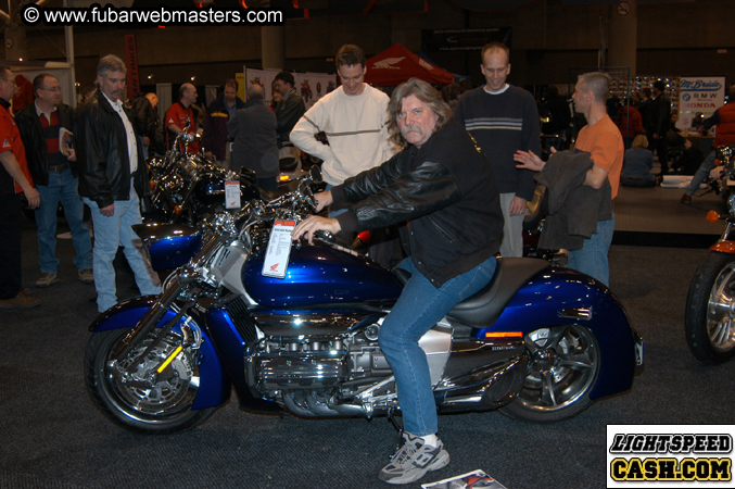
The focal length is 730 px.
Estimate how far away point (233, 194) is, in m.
4.79
